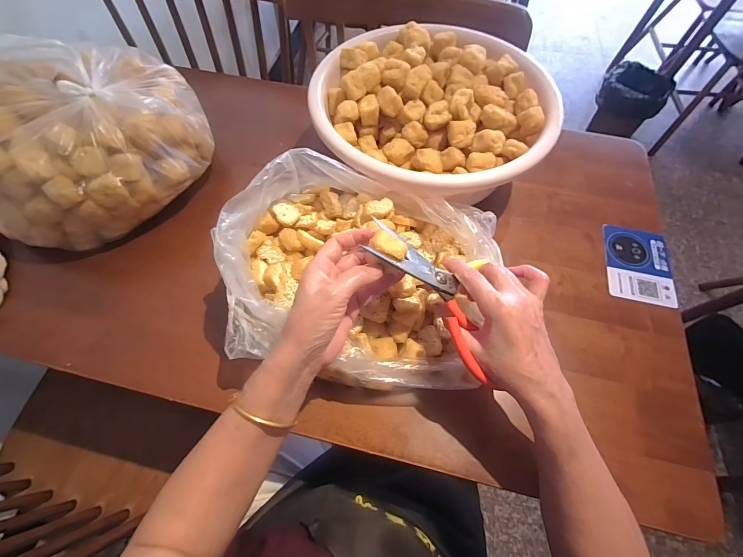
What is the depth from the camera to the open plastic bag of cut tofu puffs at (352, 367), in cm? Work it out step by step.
Edge pixels: (214, 260), (502, 260)
Real size parallel to the image plane ≈ 31.8 cm
Apparent size = 502 - 214 = 288 px
Focal length ≈ 340 px
Depth = focal length * real size / apparent size = 340 * 31.8 / 288 = 37.5 cm
